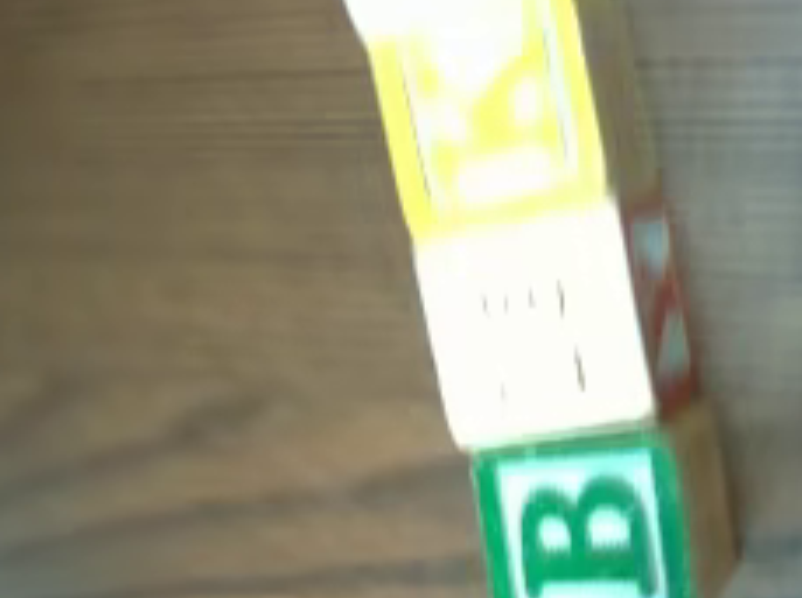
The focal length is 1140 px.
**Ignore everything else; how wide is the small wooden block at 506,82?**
3.6 centimetres.

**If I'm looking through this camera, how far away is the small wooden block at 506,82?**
15.5 centimetres.

